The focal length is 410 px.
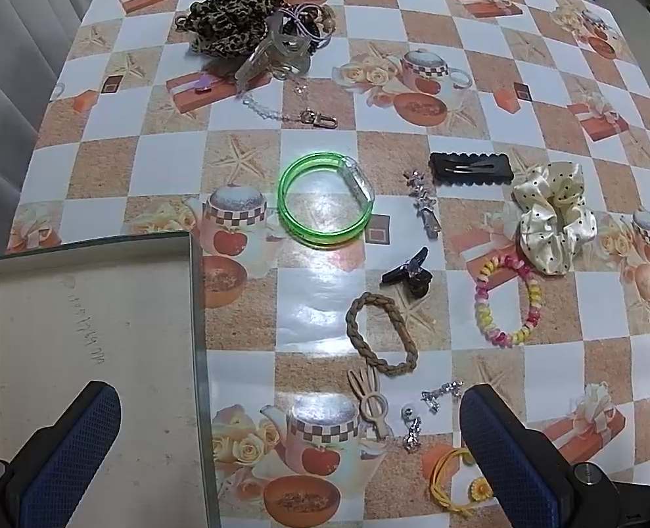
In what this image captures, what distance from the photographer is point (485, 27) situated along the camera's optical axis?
411 mm

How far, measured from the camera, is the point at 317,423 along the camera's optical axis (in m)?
0.273

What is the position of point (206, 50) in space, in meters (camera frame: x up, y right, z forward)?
(0.204, -0.109, 0.337)

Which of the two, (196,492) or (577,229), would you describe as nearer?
(196,492)

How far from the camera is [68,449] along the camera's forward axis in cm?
7.5

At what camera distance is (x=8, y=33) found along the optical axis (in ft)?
1.467

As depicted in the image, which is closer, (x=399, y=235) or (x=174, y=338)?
(x=174, y=338)

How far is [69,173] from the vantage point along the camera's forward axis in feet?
1.058

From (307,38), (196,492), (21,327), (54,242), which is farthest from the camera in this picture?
(307,38)

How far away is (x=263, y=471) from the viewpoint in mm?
258

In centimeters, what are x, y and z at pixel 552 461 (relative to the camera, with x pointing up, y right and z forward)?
(-4.3, 5.2, 7.3)

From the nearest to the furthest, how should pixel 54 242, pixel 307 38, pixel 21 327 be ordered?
pixel 21 327 < pixel 54 242 < pixel 307 38

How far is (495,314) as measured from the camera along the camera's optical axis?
0.305 m

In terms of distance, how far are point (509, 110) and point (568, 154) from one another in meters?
0.077

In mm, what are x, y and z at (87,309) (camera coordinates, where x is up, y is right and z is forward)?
(-36, -188, 282)

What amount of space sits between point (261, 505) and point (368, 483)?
0.078 meters

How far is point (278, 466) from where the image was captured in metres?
0.260

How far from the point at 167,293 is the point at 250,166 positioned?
126mm

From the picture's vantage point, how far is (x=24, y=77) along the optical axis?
0.530m

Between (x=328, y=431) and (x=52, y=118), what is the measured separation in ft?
1.337

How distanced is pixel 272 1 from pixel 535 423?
0.454m

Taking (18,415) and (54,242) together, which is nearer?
(18,415)

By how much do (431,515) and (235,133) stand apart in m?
0.352
